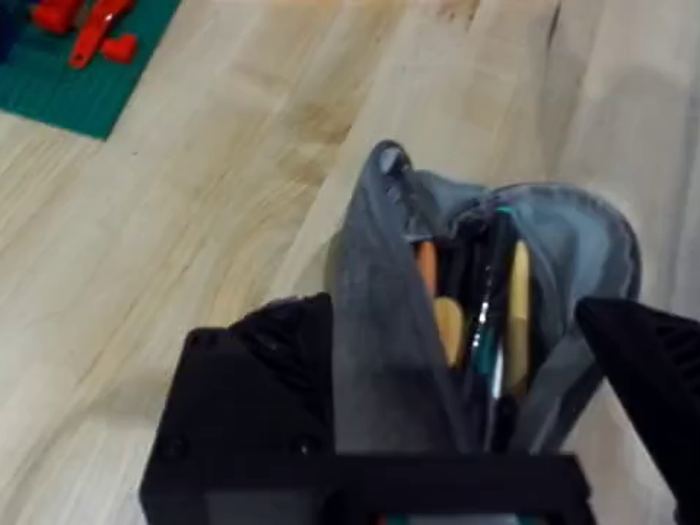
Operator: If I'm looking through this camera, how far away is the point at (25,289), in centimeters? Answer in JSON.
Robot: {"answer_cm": 27.9}
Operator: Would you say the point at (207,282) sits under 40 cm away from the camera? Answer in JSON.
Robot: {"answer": true}
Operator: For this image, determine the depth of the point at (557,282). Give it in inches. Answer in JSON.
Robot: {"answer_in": 10.7}
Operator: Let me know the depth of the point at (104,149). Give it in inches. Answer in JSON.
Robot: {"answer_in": 12.4}
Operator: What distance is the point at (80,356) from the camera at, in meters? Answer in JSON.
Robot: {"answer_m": 0.270}
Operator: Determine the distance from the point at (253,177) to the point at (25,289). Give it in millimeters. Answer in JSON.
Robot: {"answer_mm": 139}
